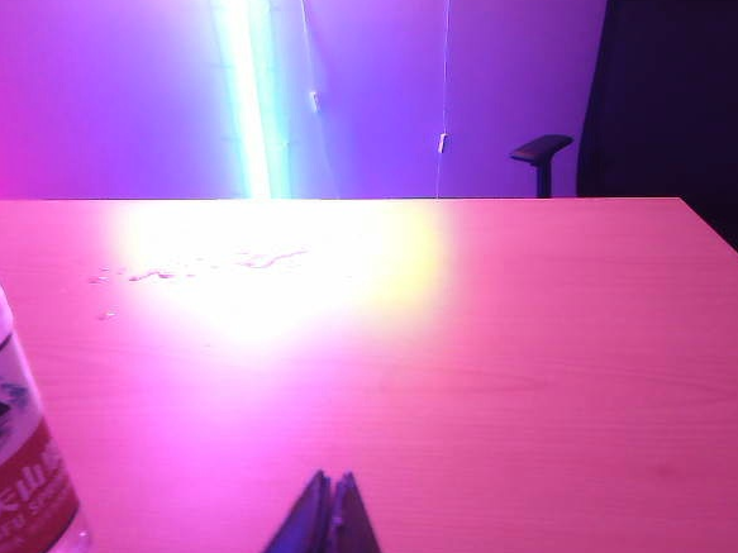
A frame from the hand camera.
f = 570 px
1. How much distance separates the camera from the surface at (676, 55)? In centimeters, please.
Somewhere near 136.8 centimeters.
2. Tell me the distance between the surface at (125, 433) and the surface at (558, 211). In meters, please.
Best guess: 0.502 meters.
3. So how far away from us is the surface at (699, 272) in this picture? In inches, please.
Maybe 19.9 inches.
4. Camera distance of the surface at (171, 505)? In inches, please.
Somewhere near 12.1 inches.
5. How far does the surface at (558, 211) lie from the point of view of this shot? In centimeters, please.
The camera is 65.7 centimeters from the surface at (558, 211).
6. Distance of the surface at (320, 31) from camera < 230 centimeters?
Yes.
